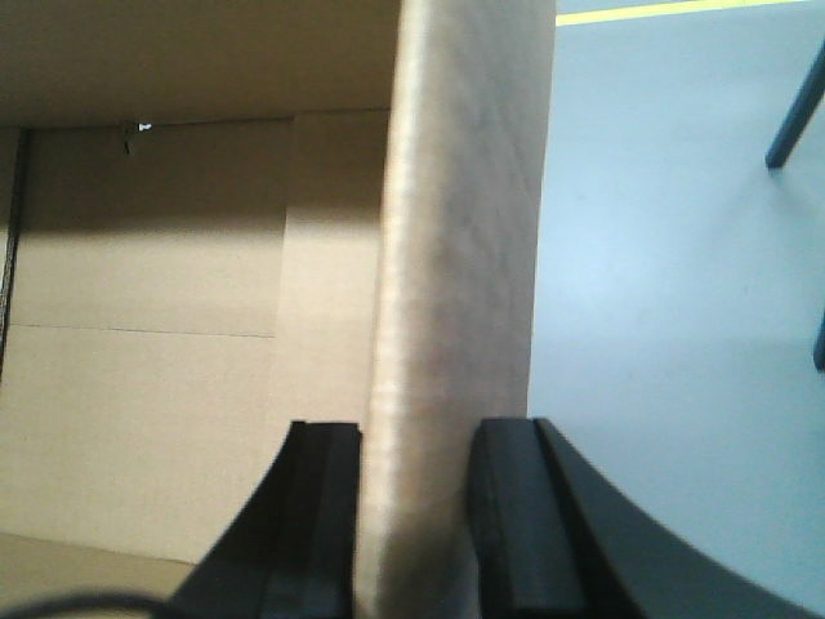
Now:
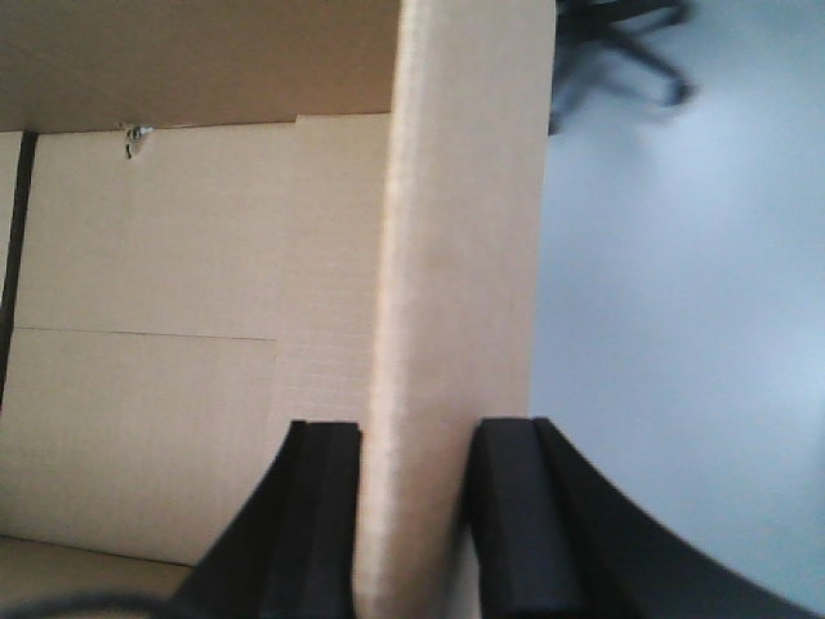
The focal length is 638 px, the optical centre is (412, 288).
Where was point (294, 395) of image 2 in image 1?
[300, 394]
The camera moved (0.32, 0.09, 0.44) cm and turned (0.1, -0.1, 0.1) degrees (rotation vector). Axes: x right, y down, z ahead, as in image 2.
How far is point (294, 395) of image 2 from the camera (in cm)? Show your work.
Same point in image 1: (300, 394)
Lens distortion: small
Without the rotation = (300, 394) rotated by (-0.1, 0.1, -0.1) degrees = (301, 395)
Disparity in x = 301 − 294 = 7 px, too small to triangulate
Depth by eye ≈ 33.3 cm
